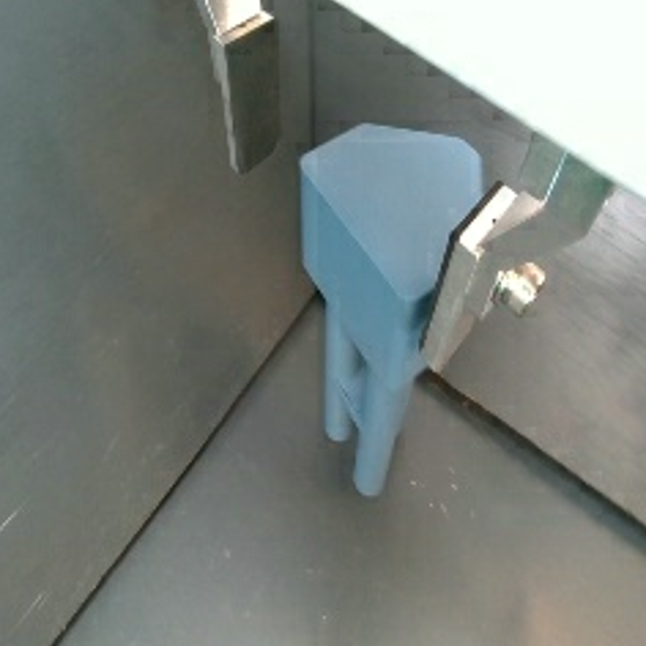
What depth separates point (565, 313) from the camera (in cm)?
25.1

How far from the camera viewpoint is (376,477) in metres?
0.24

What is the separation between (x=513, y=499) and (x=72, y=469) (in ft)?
0.80

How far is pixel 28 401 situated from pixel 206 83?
6.69 inches

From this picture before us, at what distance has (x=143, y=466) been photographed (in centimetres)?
23.7

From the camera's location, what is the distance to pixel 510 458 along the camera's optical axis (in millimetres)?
267

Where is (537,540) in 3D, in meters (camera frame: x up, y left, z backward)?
(-0.092, -0.121, -0.244)

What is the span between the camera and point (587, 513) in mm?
252

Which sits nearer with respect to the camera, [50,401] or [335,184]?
[335,184]

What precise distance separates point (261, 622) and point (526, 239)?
0.20 metres

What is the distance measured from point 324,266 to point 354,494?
12.9 cm

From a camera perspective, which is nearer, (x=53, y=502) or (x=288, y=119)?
(x=53, y=502)

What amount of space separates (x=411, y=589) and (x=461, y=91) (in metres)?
0.23

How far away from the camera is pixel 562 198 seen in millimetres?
90

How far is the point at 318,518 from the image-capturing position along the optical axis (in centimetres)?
24.8

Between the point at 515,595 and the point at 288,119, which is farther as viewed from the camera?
the point at 288,119

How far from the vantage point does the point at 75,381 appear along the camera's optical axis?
217 millimetres

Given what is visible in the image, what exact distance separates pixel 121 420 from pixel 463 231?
199 mm

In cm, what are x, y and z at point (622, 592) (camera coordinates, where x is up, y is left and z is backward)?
(-10.8, -16.0, -23.3)

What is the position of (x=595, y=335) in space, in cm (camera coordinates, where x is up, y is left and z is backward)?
(-0.5, -15.4, -24.5)

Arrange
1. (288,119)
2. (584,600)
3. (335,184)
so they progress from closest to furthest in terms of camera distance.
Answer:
(335,184)
(584,600)
(288,119)

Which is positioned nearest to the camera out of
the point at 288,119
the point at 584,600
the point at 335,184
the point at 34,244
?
the point at 335,184

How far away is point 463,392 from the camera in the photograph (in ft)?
0.90
